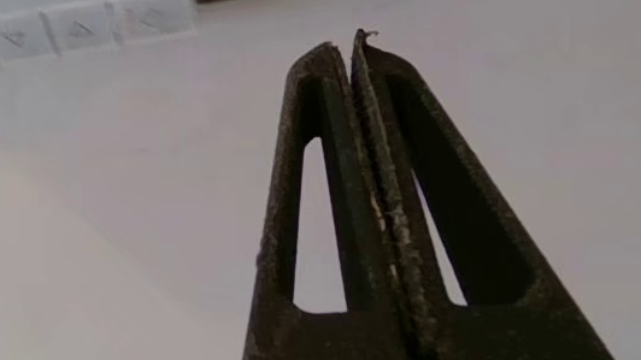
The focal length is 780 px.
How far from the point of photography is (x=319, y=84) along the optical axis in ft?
0.374

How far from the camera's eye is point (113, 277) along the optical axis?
32.2cm

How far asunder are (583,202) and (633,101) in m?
0.064

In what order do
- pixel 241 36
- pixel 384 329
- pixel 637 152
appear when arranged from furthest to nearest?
1. pixel 637 152
2. pixel 241 36
3. pixel 384 329

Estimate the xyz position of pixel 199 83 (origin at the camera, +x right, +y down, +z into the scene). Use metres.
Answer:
(-0.040, -0.031, 0.249)

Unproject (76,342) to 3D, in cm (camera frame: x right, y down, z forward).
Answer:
(-11.2, 7.4, 35.2)

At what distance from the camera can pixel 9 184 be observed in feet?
0.875

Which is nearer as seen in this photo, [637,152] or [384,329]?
[384,329]

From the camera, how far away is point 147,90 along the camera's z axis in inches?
9.78

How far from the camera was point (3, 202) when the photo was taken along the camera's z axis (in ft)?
0.897

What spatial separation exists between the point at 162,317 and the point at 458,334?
0.287 m

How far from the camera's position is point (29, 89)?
236 mm

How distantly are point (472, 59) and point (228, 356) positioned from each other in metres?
0.202

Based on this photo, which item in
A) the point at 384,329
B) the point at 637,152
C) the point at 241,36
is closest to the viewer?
the point at 384,329

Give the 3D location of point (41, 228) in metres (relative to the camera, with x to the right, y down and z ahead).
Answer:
(-0.106, 0.018, 0.289)

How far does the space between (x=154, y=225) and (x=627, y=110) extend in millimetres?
190

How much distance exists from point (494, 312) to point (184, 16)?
131 millimetres

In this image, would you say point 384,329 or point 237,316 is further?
point 237,316

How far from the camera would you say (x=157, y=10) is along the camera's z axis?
188 mm

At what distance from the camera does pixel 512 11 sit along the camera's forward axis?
256mm

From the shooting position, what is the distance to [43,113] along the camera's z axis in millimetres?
246

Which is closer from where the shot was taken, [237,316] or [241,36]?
[241,36]

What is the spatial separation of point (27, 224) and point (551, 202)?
0.222 metres
